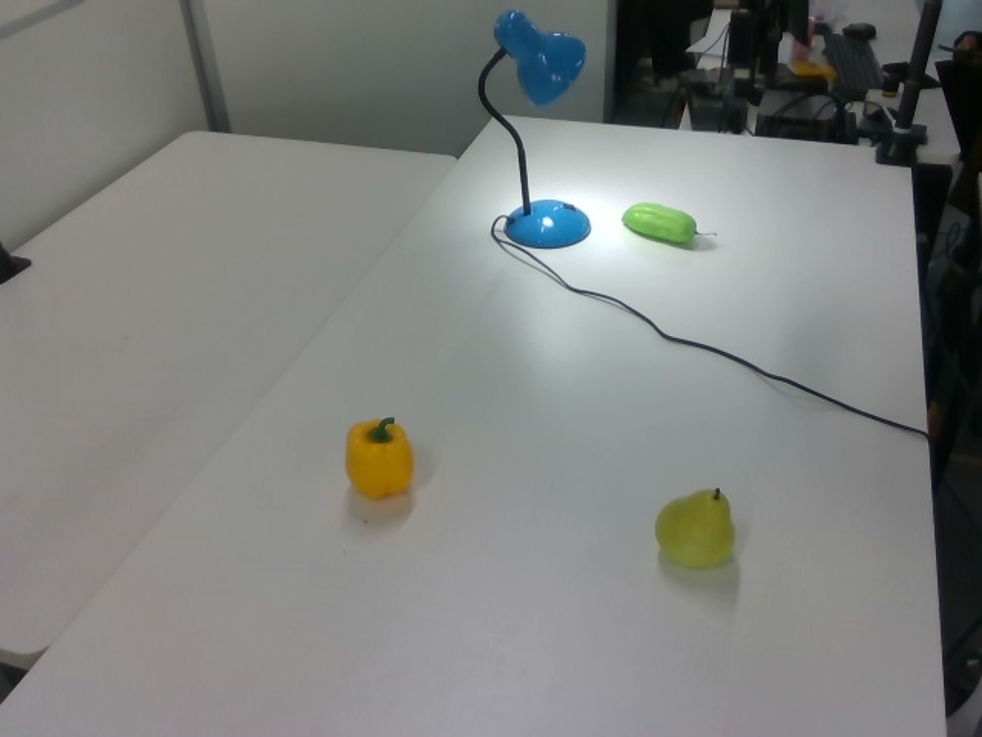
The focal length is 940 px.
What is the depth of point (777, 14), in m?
1.105
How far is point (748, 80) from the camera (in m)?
1.099
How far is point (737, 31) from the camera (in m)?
1.063
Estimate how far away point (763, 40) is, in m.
1.083
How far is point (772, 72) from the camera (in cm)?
117.9
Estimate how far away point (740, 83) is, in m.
1.105
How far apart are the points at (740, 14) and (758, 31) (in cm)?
4.7
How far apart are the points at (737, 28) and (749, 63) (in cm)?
4.2
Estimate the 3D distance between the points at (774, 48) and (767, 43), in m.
0.010
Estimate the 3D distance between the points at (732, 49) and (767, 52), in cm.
12.2
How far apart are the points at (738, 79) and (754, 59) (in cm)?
2.9
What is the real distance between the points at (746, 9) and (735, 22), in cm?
3.3
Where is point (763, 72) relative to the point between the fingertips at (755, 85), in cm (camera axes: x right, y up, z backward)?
1.9, 2.5, -3.1
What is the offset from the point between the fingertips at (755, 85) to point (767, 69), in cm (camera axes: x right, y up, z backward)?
2.3, 2.7, -2.6
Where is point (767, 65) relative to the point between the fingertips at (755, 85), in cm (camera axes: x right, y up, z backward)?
2.2, 3.2, -2.3
